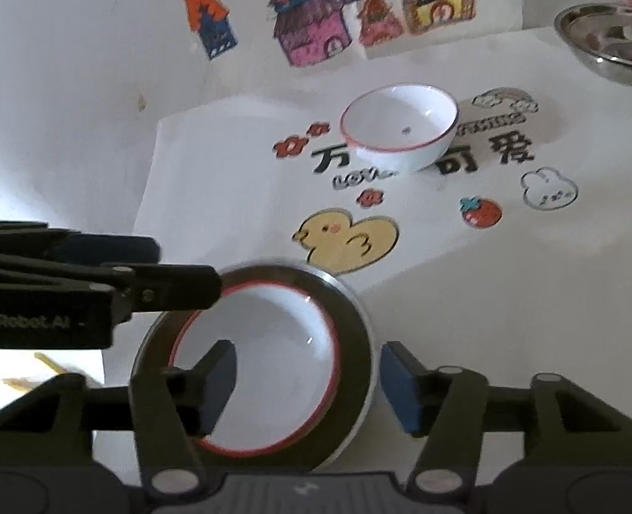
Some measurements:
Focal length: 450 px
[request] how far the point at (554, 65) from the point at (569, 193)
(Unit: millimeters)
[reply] It comes to 186mm.
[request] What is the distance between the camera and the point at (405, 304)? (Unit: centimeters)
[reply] That's 26.0cm.
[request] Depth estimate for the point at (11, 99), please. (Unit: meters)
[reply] About 0.448m from the camera.
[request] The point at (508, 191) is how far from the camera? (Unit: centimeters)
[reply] Approximately 29.0cm.
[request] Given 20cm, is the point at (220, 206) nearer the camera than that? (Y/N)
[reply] N.
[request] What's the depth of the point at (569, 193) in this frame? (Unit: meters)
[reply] That's 0.273m.
